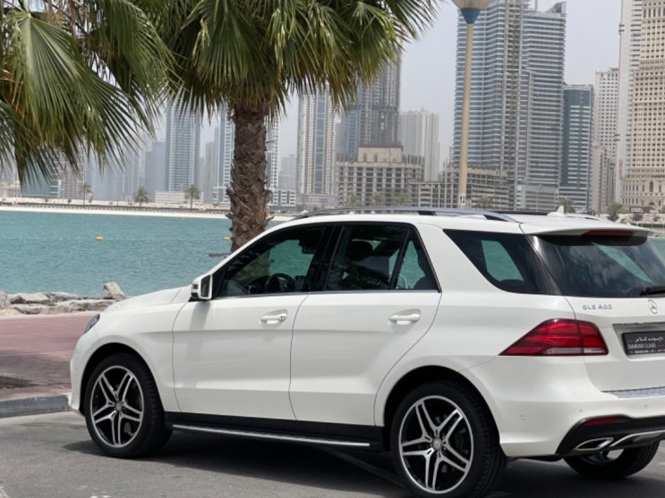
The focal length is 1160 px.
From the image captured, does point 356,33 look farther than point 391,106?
No

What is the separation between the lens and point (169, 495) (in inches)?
270

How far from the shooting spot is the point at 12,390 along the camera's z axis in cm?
1094

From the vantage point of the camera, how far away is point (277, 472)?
25.0 feet

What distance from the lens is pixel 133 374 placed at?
26.2 feet

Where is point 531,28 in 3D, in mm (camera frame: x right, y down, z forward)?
(12482, -13893, 72269)

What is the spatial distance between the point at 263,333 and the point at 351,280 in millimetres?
673

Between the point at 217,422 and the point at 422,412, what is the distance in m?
1.60

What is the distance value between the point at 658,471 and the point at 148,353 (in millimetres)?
3512

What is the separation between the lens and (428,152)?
5569 centimetres

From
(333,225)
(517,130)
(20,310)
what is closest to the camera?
(333,225)

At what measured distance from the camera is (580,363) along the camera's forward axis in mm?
6153

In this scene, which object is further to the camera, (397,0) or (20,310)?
(20,310)

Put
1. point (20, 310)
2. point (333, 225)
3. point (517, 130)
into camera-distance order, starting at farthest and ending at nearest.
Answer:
point (517, 130) → point (20, 310) → point (333, 225)

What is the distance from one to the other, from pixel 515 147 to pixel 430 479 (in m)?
62.0

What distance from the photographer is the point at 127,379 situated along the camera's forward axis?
804cm

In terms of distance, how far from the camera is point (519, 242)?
6.52 metres

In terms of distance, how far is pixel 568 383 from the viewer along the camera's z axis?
6.12 metres

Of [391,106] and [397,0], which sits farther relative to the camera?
[391,106]

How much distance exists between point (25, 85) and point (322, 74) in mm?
5131

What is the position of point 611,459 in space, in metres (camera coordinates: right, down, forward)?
(1.82, 1.37, 7.51)

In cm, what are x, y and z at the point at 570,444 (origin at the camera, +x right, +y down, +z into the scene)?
(125, 103, 609)

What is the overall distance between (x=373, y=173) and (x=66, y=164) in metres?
48.8
